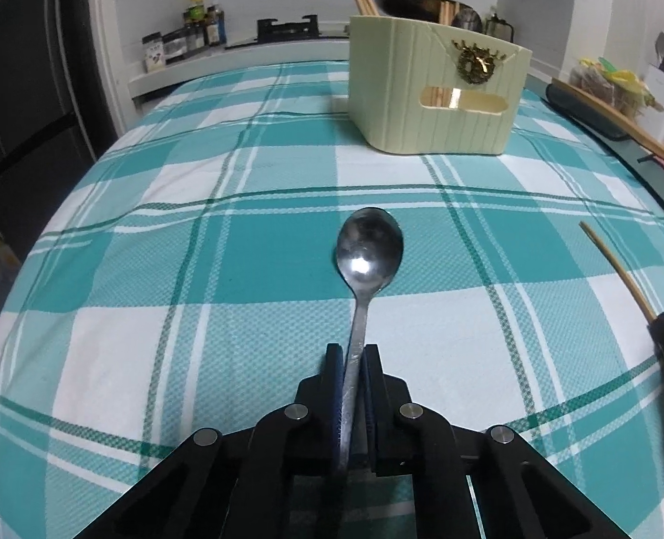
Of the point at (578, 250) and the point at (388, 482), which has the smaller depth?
point at (388, 482)
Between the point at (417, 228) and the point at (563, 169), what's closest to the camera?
point at (417, 228)
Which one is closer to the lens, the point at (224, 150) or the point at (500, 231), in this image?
point at (500, 231)
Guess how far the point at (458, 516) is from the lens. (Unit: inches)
1.6
